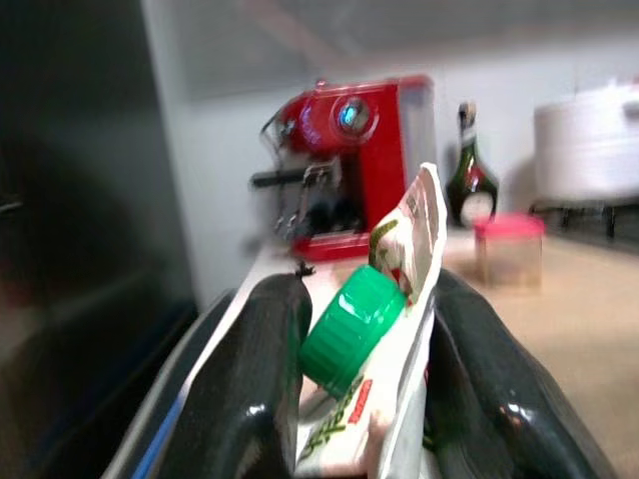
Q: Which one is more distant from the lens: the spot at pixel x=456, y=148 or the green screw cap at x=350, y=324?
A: the spot at pixel x=456, y=148
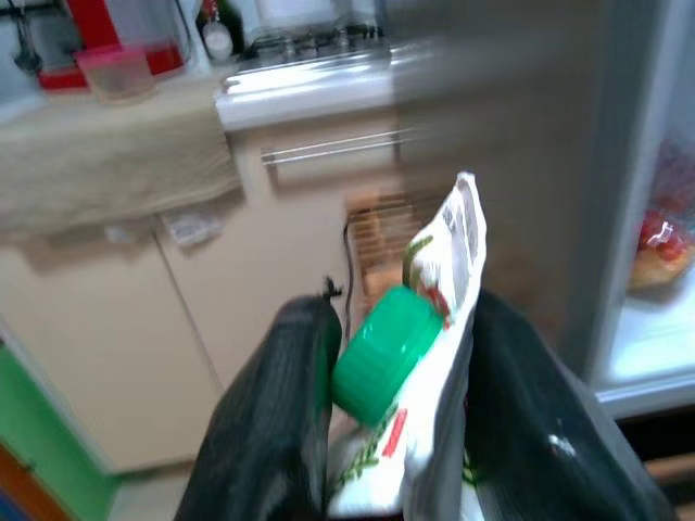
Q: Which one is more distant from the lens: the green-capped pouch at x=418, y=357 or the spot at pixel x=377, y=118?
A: the spot at pixel x=377, y=118
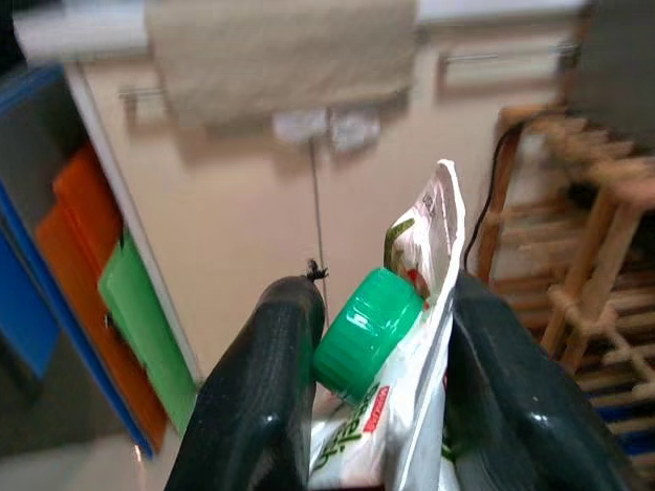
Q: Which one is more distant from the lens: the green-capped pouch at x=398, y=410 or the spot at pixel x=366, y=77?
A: the spot at pixel x=366, y=77
